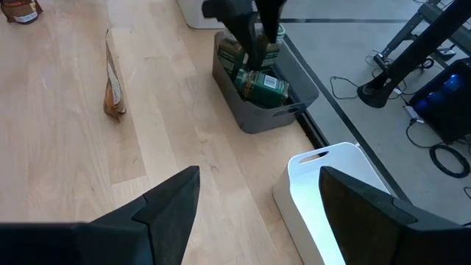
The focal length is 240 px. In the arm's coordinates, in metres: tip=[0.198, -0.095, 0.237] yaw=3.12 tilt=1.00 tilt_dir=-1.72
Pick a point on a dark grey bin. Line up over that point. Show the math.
Dark grey bin: at (257, 120)
Where the gripper would land: (206, 258)
Gap right in the picture ≈ 0.066 m
Gap up in the picture ≈ 0.205 m
Picture right, in the arm's axes = (cos(yaw), sin(yaw)) = (cos(3.12), sin(3.12)) = (-1.000, 0.022)
Picture up, in the arm's axes = (-sin(yaw), cos(yaw)) = (-0.022, -1.000)
Move = gap right · picture right + gap up · picture up = 0.066 · (-1.000, 0.022) + 0.205 · (-0.022, -1.000) = (-0.071, -0.204) m
Goal = tip + move = (0.198, -0.095) + (-0.071, -0.204) = (0.127, -0.299) m
Distance to move = √((-0.071)² + (-0.204)²) = 0.216 m
Lined up already (within 0.02 m)? 0.216 ≥ 0.02, so no
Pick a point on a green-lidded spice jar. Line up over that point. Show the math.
Green-lidded spice jar: at (263, 89)
Where the gripper would land: (206, 258)
Gap right in the picture ≈ 0.079 m
Gap up in the picture ≈ 0.278 m
Picture right, in the arm's axes = (cos(yaw), sin(yaw)) = (cos(3.12), sin(3.12)) = (-1.000, 0.022)
Picture up, in the arm's axes = (-sin(yaw), cos(yaw)) = (-0.022, -1.000)
Move = gap right · picture right + gap up · picture up = 0.079 · (-1.000, 0.022) + 0.278 · (-0.022, -1.000) = (-0.085, -0.276) m
Goal = tip + move = (0.198, -0.095) + (-0.085, -0.276) = (0.113, -0.371) m
Distance to move = √((-0.085)² + (-0.276)²) = 0.289 m
Lined up already (within 0.02 m)? 0.289 ≥ 0.02, so no
